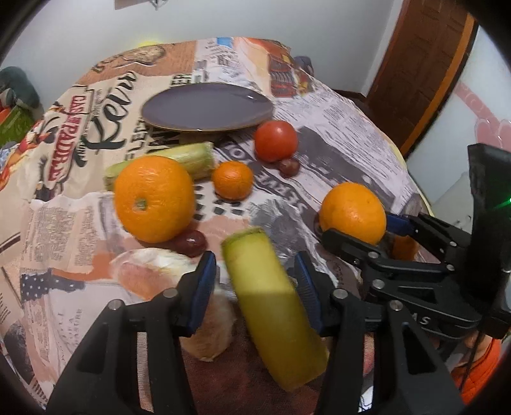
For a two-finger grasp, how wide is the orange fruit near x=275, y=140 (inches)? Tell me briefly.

Something like 1.8 in.

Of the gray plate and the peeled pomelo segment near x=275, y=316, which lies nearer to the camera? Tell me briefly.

The peeled pomelo segment.

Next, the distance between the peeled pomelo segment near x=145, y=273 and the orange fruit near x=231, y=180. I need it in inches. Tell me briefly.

That's roughly 4.0 in.

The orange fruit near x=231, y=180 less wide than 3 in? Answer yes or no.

Yes

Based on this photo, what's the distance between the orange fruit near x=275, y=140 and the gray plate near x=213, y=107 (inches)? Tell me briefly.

Straight line: 5.4 in.

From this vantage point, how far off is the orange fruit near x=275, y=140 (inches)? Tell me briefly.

Approximately 7.7 in.

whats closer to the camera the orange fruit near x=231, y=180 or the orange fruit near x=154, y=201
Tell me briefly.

The orange fruit near x=154, y=201 sits closer.

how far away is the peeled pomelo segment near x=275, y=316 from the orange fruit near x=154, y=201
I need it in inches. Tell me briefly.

Approximately 4.0 in.

